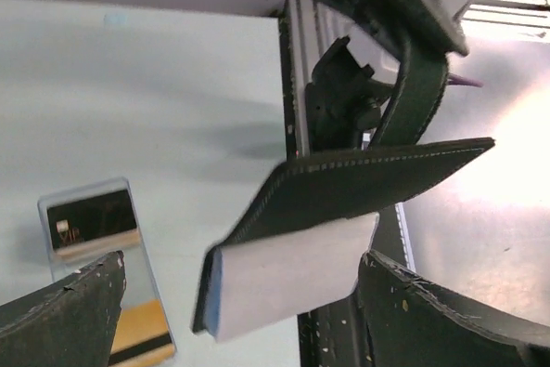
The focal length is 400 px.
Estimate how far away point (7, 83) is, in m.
0.55
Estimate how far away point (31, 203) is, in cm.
47.4
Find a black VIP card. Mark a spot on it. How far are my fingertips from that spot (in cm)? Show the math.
Where the fingertips would meet: at (240, 262), depth: about 14.9 cm
Black VIP card: at (90, 218), depth: about 42.2 cm
Forward = object depth - fingertip depth = 42.2 - 14.9 = 27.3 cm
Right of the fingertips: about -16.2 cm
Down from the fingertips: about -1.0 cm
Distance = sqrt(forward^2 + right^2 + down^2) = sqrt(27.3^2 + (-16.2)^2 + (-1.0)^2) = 31.8 cm
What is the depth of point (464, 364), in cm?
7.7
